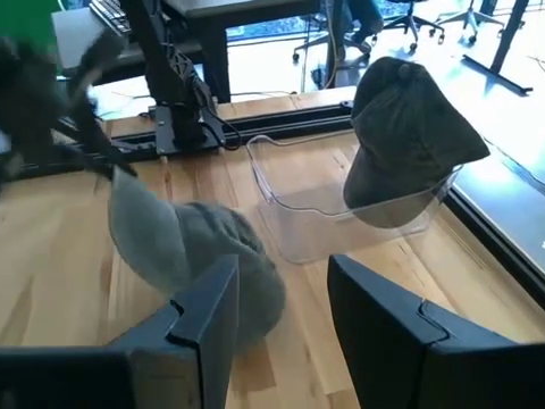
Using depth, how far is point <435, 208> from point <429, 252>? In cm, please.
About 6.3 cm.
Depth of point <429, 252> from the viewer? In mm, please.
About 506 mm.
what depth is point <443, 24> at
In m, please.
About 3.760 m.
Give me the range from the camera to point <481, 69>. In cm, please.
About 316.9 cm.
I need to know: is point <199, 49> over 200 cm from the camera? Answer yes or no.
No.
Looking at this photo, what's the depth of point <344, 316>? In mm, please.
About 93 mm.
